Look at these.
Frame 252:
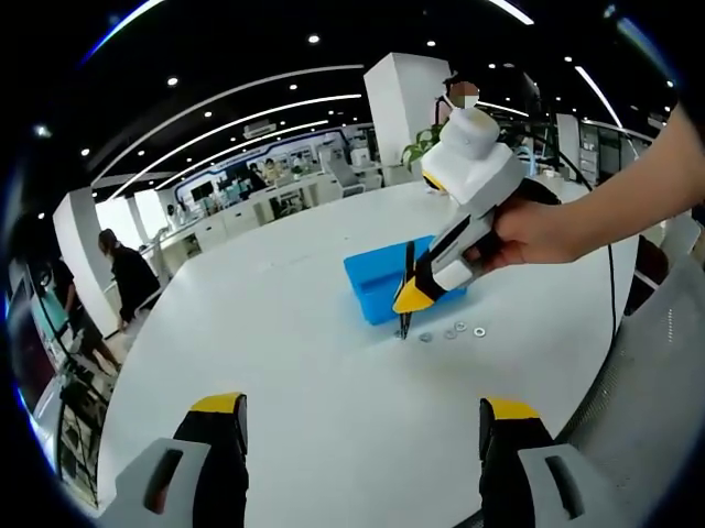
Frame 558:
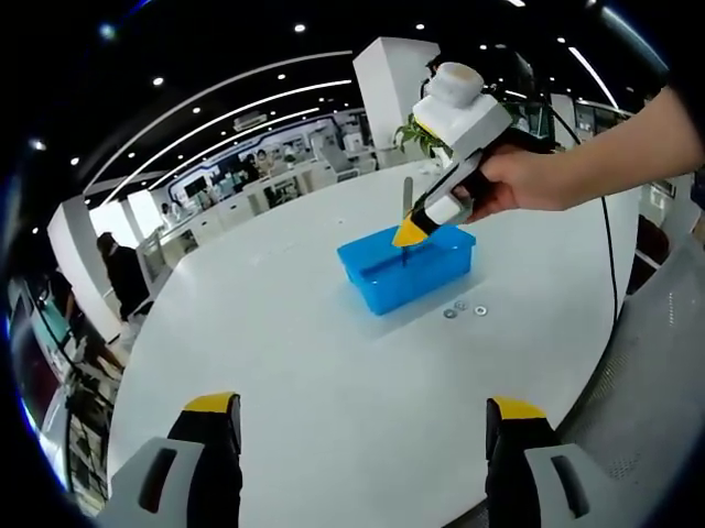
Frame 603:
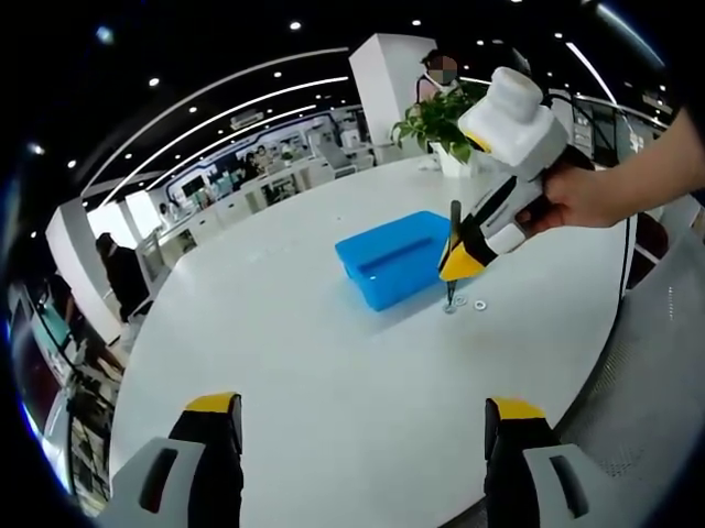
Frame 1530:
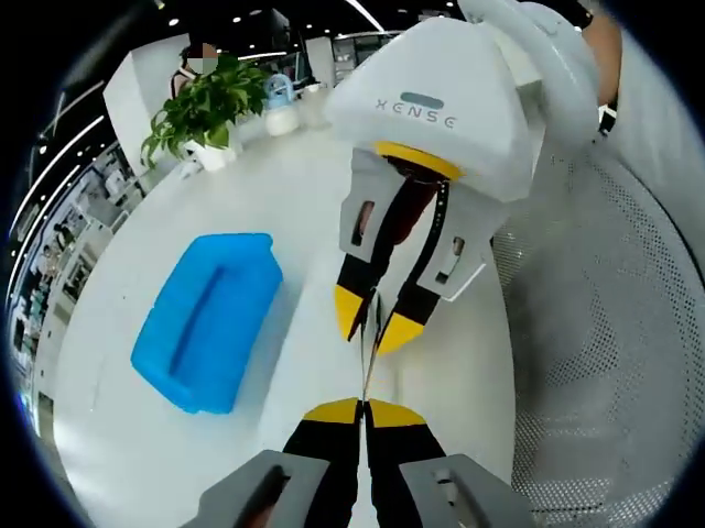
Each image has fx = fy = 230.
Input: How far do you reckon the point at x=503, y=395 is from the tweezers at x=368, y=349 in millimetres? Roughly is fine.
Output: About 120 mm
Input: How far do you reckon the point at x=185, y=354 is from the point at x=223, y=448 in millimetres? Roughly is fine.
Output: About 112 mm
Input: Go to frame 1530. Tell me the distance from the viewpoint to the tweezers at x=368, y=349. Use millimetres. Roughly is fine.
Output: About 187 mm
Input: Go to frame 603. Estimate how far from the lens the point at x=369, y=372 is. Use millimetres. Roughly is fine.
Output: About 229 mm
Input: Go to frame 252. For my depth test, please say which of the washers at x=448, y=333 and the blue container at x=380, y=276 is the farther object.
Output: The blue container
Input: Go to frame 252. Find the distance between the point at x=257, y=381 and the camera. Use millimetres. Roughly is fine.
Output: About 260 mm
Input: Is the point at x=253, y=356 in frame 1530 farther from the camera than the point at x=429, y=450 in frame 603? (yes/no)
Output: Yes
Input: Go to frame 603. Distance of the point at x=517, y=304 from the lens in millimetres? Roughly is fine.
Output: About 243 mm
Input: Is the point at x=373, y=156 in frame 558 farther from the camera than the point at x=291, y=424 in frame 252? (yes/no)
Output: Yes
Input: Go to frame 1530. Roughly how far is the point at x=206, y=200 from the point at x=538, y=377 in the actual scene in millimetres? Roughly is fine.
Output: About 611 mm
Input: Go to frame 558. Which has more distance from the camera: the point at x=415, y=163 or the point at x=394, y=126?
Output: The point at x=394, y=126
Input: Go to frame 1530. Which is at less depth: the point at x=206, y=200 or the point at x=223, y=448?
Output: The point at x=223, y=448
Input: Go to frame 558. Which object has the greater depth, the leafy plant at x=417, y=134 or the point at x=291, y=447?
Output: The leafy plant at x=417, y=134
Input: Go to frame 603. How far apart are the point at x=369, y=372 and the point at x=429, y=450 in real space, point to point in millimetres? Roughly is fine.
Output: About 102 mm
